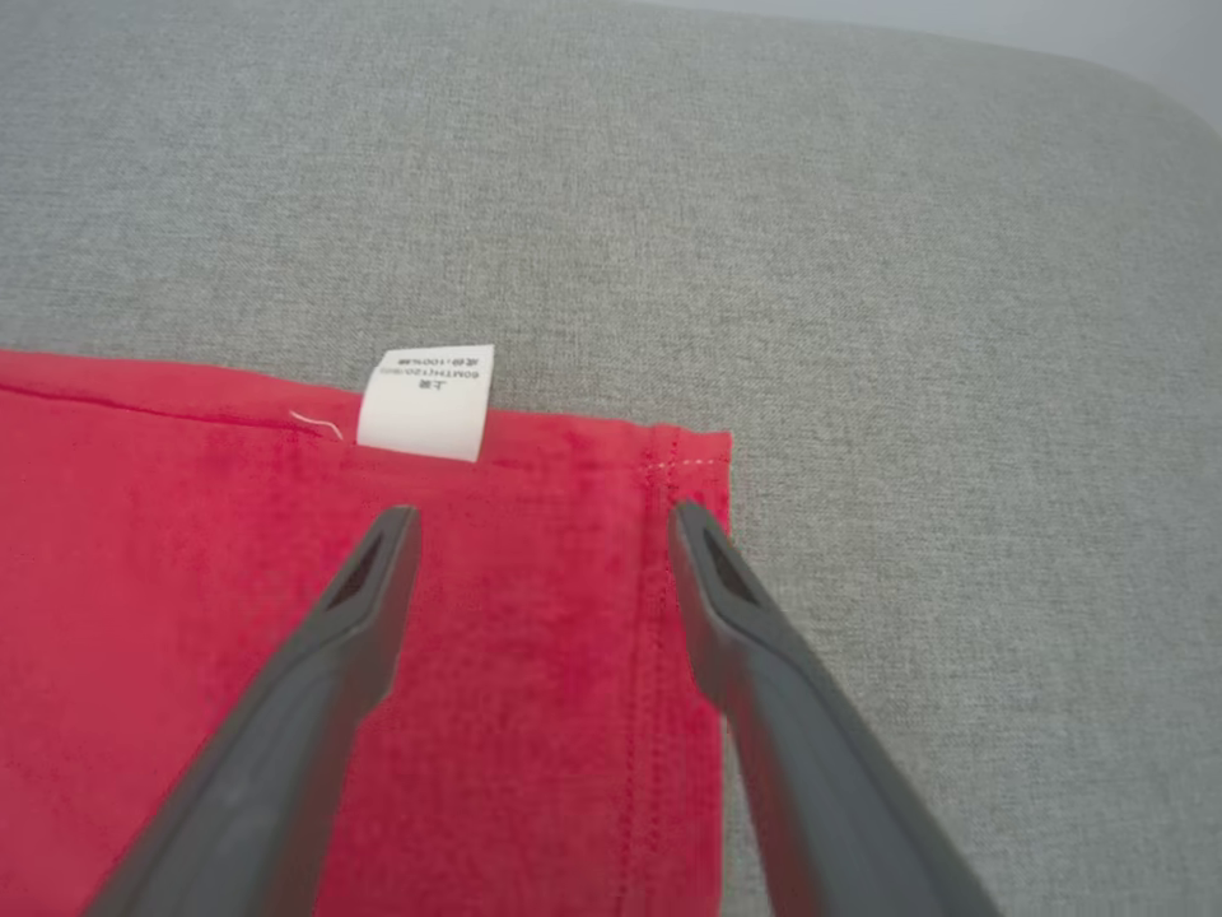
(1) After a pan to centre the small white tag located at (425, 403) that stops halfway, on which side of centre does the small white tag located at (425, 403) remain, left or right?
Solution: left
(2) To make the centring error on the small white tag located at (425, 403) worse, should the camera be rotated left or right?
Solution: right
